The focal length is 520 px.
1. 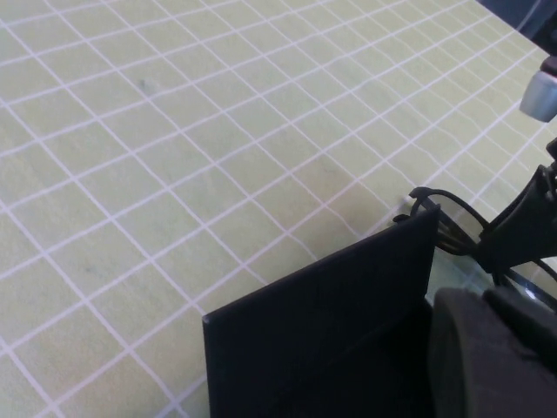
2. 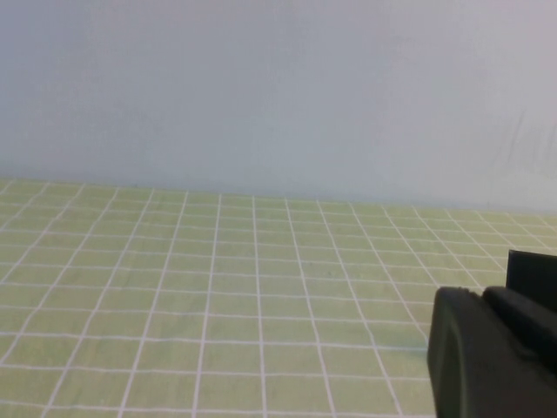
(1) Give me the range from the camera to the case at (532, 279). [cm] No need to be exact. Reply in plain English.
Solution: The camera is 41 centimetres from the case at (532, 279).
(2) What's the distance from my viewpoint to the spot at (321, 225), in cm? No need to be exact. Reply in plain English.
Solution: I'd say 73 centimetres.
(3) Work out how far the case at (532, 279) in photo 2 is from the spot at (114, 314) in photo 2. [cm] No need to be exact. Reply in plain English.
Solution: Close to 36 centimetres.
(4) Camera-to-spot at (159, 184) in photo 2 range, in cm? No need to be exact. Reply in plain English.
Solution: Approximately 81 centimetres.
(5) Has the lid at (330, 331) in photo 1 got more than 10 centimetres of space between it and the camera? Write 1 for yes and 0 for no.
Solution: 1
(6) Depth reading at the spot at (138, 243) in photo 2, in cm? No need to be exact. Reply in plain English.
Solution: Estimated at 63 centimetres.
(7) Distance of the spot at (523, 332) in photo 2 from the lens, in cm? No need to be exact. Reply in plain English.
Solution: Maybe 9 centimetres.
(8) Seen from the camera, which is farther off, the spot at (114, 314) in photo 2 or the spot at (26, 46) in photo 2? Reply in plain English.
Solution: Probably the spot at (26, 46) in photo 2.
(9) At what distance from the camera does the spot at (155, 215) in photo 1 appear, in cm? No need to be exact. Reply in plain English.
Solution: I'd say 36 centimetres.
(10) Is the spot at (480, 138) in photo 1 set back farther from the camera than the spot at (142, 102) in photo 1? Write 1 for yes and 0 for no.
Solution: 1
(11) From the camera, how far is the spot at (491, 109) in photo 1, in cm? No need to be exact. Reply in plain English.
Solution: Estimated at 58 centimetres.
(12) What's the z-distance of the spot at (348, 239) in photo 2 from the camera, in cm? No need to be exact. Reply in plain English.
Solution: About 69 centimetres.
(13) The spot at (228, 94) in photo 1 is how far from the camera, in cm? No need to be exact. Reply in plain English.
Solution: Roughly 46 centimetres from the viewpoint.
